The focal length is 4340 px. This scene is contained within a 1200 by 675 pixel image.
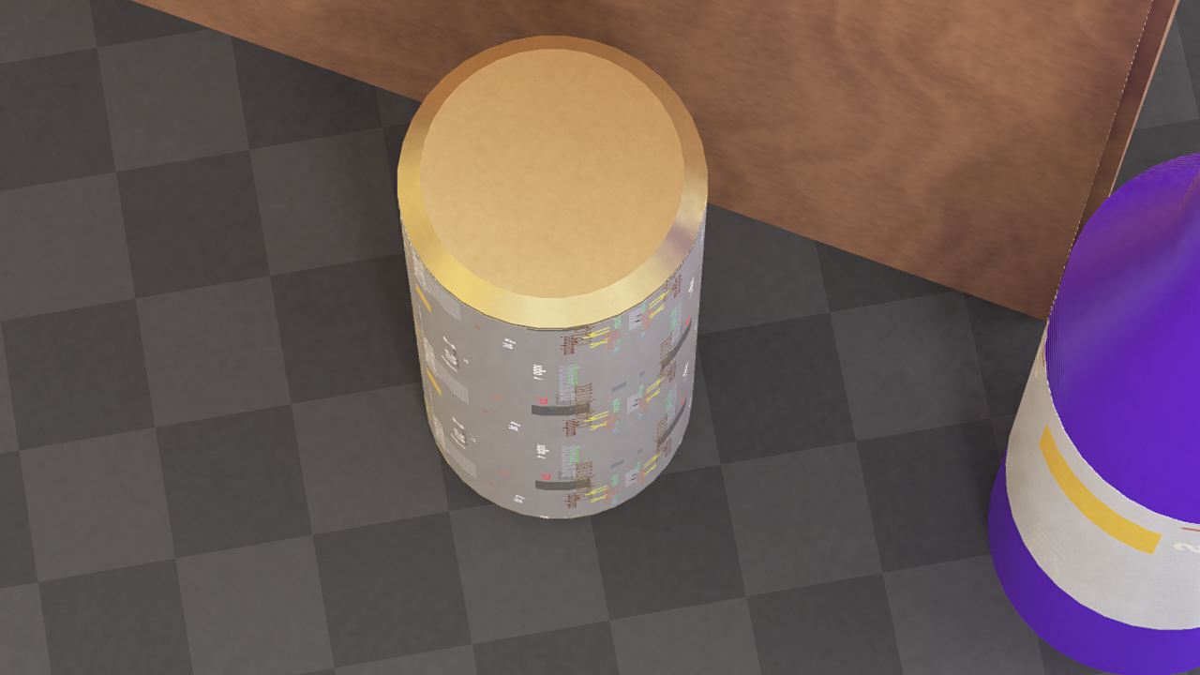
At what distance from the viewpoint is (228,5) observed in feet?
2.857

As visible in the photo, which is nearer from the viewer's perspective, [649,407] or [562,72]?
[562,72]

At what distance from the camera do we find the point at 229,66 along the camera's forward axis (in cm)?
88.6

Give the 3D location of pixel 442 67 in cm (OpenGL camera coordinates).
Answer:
(-3.1, 5.3, -86.0)

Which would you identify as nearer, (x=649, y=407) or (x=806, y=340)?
(x=649, y=407)

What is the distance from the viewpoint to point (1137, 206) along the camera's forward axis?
27.93 inches

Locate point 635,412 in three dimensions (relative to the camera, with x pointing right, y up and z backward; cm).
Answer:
(0.6, -1.4, -79.7)

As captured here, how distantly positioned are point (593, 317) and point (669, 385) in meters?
0.071

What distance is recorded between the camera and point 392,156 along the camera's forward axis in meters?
0.880

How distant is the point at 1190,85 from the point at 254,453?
20.4 cm

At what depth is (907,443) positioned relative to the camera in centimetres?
86.2

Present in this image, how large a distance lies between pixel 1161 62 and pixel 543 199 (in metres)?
0.198

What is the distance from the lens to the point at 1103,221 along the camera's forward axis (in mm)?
721

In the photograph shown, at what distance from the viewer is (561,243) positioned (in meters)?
0.733

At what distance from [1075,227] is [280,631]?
0.573ft

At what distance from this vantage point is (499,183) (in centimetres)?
73.6

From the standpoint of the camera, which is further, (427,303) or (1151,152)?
(1151,152)
